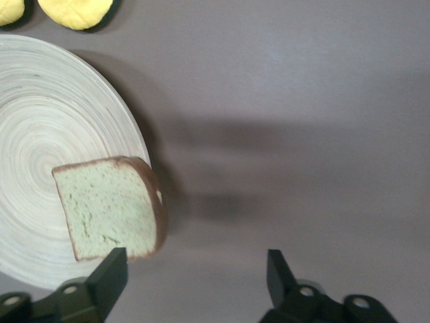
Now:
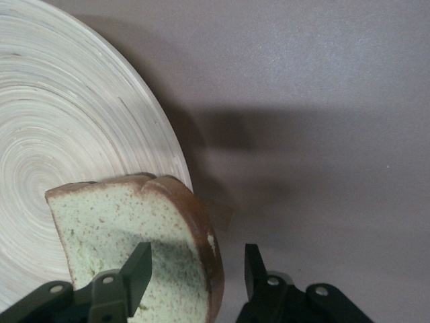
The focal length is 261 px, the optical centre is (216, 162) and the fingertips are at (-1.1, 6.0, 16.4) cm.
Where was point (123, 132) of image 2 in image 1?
[108, 129]
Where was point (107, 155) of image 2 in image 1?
[96, 144]
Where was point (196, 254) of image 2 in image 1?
[149, 201]
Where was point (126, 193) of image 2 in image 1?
[108, 166]
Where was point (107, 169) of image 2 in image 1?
[95, 153]
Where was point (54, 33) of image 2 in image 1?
[66, 65]
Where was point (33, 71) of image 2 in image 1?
[47, 87]
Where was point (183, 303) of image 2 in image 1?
[142, 233]
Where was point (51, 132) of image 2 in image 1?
[57, 127]
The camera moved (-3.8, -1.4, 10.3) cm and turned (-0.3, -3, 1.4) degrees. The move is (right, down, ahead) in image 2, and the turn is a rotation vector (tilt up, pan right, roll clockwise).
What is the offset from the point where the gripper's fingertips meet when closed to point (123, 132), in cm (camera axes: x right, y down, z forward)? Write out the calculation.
Same point in image 1: (108, 129)
Lens distortion: small
With the camera's turn undone = (108, 129) rotated by (0.3, 3, -1.4) degrees = (123, 131)
Disparity in y = 131 - 132 = -1 px, too small to triangulate
Depth: about 17.6 cm
Right of the camera = (x - centre x) * depth / focal length = (123 - 216) * 17.6 / 261 = -6.3 cm
Down from the camera = (y - centre y) * depth / focal length = (132 - 162) * 17.6 / 261 = -2.0 cm
Offset = (right, down, depth) - fingertips = (-6.3, -2.0, 17.6) - (-1.1, 6.0, 16.4) = (-5.2, -8.0, 1.2) cm
Between the fingers? no
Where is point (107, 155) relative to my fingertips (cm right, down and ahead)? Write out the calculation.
Same point in image 1: (96, 144)
Lens distortion: small
With the camera's turn undone = (96, 144) rotated by (0.3, 3, -1.4) degrees = (112, 146)
Disparity in y = 146 - 155 = -9 px, too small to triangulate
Depth: about 19.6 cm
Right of the camera = (x - centre x) * depth / focal length = (107 - 216) * 19.6 / 261 = -8.2 cm
Down from the camera = (y - centre y) * depth / focal length = (155 - 162) * 19.6 / 261 = -0.5 cm
Offset = (right, down, depth) - fingertips = (-8.2, -0.5, 19.6) - (-1.1, 6.0, 16.4) = (-7.1, -6.5, 3.2) cm
Between the fingers? no
